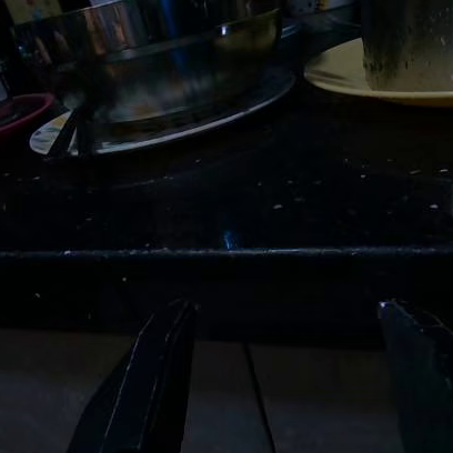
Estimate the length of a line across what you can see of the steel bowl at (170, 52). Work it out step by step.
Physical size ≈ 14.9 cm
Edges: (42, 78), (278, 31)
Size in the image = √((278 - 42)² + (78 - 31)²) = 241 px
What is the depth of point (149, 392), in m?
0.072
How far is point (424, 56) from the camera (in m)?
0.224
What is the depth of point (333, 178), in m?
0.207
